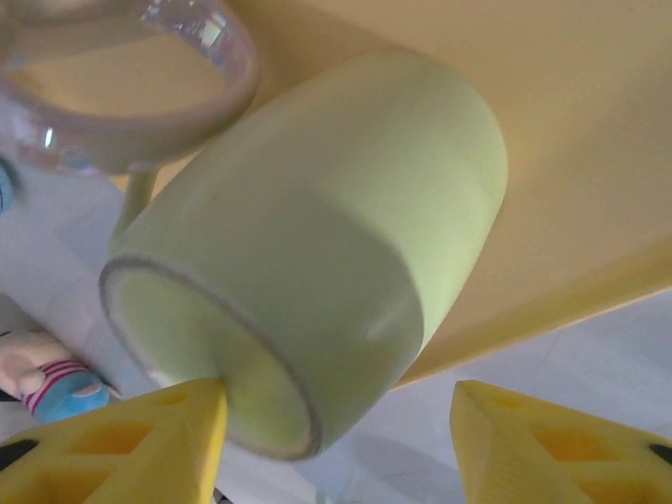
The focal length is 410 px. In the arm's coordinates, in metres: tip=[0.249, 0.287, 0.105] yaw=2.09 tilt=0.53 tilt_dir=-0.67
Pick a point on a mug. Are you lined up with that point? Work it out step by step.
Mug: at (271, 277)
Spot straight below the gripper: (339, 399)
Gap right in the image ≈ -0.009 m
Gap up in the image ≈ 0.039 m
Image right, in the arm's axes = (cos(yaw), sin(yaw)) = (cos(2.09), sin(2.09)) = (-0.496, 0.868)
Image up, in the arm's axes = (-sin(yaw), cos(yaw)) = (-0.868, -0.496)
Move = gap right · image right + gap up · image up = -0.009 · (-0.496, 0.868) + 0.039 · (-0.868, -0.496) = (-0.029, -0.027) m
Goal = tip + move = (0.249, 0.287) + (-0.029, -0.027) = (0.220, 0.260) m
Length of the move = √((-0.029)² + (-0.027)²) = 0.040 m
Lined up (within 0.02 m)? 0.040 ≥ 0.02, so no
